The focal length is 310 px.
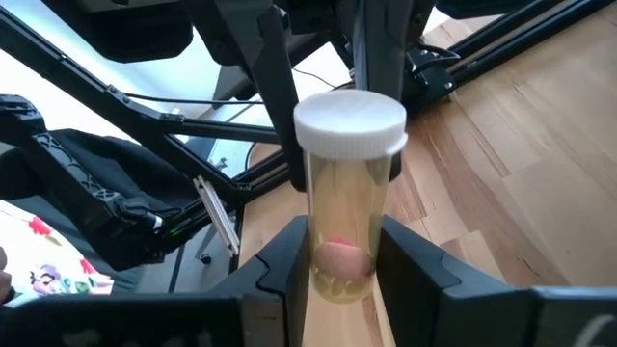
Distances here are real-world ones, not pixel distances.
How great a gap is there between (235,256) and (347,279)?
1.556ft

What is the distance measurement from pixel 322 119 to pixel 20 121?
2.342 ft

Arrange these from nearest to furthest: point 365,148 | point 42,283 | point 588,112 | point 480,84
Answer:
point 365,148, point 588,112, point 480,84, point 42,283

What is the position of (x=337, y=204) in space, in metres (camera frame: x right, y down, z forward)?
(0.006, 0.008, 0.081)

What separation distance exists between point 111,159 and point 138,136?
840mm

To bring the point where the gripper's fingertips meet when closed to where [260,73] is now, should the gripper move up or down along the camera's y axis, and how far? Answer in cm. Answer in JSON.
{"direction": "up", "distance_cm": 5.2}

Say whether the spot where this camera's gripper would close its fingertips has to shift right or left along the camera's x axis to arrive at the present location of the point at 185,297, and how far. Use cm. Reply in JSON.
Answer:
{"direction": "left", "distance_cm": 2.5}

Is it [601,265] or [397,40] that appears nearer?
[397,40]

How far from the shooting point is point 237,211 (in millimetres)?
591

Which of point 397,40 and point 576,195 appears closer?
point 397,40

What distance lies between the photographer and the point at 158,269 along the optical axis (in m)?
2.235

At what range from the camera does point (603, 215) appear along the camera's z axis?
0.888 feet

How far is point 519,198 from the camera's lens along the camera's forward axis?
12.56 inches

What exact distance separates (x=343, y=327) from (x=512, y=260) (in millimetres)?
188

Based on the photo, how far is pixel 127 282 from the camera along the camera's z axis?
6.905 feet

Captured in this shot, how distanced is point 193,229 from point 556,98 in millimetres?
664

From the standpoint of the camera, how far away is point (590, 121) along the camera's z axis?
0.320 meters

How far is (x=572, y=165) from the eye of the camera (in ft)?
1.008

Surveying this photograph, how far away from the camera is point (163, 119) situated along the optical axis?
46.1 cm

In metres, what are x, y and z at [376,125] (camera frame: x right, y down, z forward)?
(0.014, -0.011, 0.069)

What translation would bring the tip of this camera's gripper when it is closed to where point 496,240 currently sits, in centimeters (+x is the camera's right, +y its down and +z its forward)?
(17.1, 4.8, 20.0)

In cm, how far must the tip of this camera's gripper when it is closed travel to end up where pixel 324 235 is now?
2.2

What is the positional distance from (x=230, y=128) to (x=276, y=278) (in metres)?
0.446

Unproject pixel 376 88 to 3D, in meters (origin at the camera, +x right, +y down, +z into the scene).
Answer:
(0.018, -0.025, 0.093)

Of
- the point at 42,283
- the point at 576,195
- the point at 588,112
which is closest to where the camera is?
the point at 576,195

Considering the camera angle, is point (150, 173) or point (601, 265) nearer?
point (601, 265)

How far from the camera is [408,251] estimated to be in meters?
0.077
